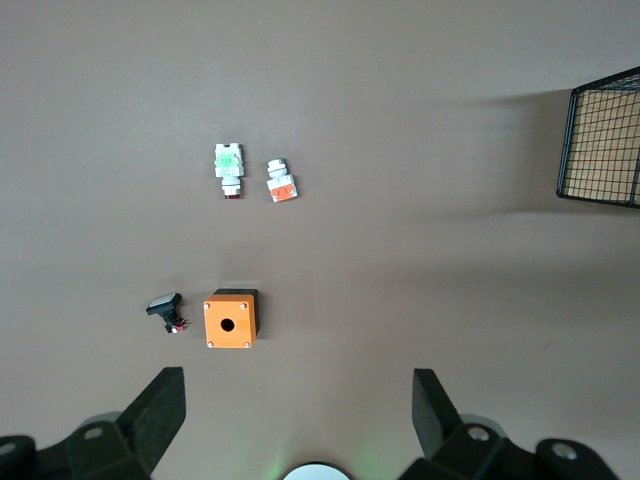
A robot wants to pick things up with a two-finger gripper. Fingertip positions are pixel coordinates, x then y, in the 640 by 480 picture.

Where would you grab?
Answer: [[213, 170], [250, 168]]

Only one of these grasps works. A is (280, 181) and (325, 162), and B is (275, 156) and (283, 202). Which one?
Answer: B

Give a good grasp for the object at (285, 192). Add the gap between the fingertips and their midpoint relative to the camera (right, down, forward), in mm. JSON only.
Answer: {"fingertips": [[264, 184], [299, 174]], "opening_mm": 57, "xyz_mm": [-64, -101, 602]}

